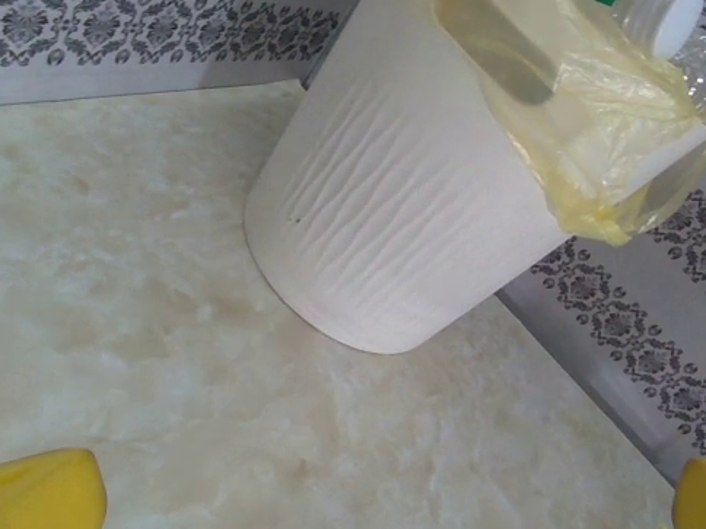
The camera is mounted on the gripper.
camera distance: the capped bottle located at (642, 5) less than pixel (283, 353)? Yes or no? yes
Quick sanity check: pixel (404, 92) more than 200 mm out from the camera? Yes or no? yes
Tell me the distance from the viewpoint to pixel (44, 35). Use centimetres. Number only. 41.6
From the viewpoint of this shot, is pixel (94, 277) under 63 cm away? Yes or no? yes
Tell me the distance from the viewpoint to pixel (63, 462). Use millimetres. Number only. 86
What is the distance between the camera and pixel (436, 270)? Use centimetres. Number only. 41.0
